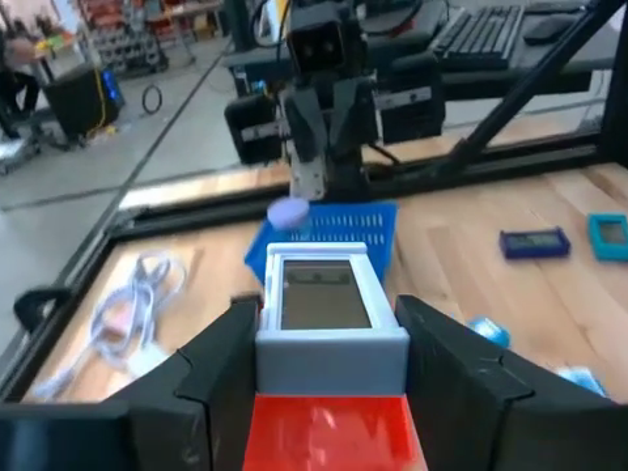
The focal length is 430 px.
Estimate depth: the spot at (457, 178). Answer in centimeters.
It's 60.1 cm away.
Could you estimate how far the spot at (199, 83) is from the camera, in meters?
4.688 m from the camera.
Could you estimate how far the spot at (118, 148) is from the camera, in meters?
That's 3.703 m.
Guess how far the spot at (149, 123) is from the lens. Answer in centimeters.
Somewhere near 412.2 cm.
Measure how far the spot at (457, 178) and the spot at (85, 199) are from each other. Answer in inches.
They're about 117.2 in apart.
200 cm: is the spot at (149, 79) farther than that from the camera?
Yes
